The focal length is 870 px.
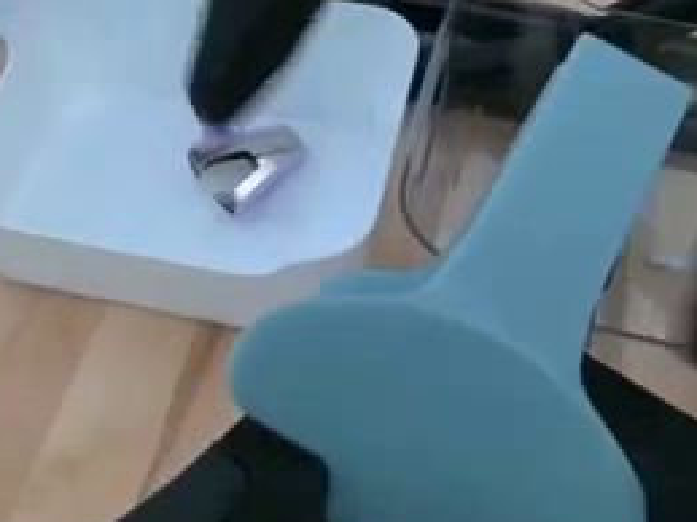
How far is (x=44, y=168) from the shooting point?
42.8cm

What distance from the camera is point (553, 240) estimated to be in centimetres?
7.6

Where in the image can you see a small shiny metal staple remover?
[243,168]

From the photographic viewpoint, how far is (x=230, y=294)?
361 mm

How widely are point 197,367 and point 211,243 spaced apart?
0.198 feet

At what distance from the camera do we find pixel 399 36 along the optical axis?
15.17 inches

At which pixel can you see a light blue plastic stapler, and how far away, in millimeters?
(464, 345), 74 millimeters

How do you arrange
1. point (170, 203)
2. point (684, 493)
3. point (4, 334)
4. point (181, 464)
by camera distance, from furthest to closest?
point (170, 203) → point (4, 334) → point (181, 464) → point (684, 493)

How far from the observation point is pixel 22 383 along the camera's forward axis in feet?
1.25

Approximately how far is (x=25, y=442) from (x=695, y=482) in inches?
13.57

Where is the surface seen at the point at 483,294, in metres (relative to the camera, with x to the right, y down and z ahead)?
(0.012, 0.003, 0.076)

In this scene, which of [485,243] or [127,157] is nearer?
[485,243]

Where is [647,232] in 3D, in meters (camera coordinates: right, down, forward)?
(0.147, -0.014, 0.425)

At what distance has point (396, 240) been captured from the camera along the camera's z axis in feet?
1.38

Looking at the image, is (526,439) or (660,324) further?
(660,324)

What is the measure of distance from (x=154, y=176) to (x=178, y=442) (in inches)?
5.37

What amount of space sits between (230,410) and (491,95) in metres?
0.21

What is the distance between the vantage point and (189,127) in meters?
0.45

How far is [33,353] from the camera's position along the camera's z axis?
38.9 centimetres
